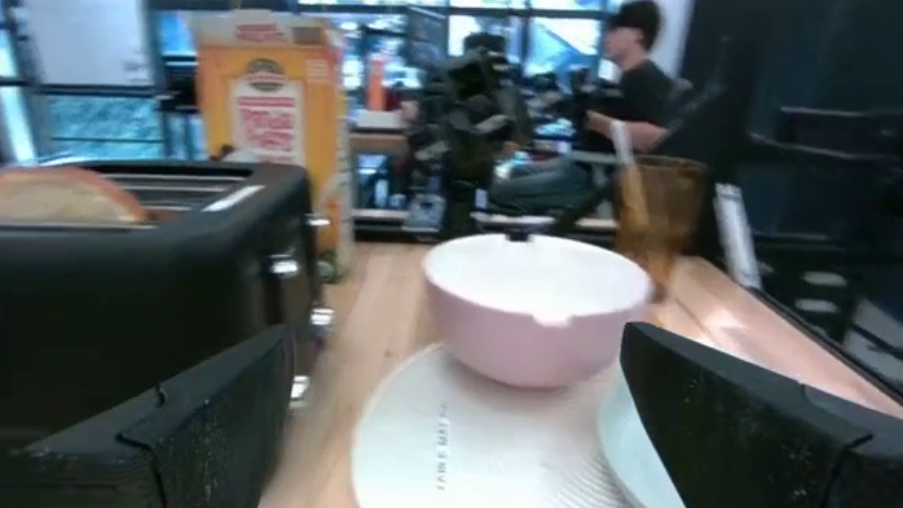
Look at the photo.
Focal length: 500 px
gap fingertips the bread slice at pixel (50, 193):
311 mm
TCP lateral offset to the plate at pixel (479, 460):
33 mm to the right
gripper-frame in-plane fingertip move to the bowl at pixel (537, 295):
107 mm to the right, 139 mm down
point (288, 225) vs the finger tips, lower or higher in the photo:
higher
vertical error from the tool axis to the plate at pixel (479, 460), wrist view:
183 mm down
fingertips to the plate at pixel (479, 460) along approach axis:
170 mm
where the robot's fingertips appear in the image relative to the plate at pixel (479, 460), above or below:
above
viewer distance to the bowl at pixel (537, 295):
477 mm
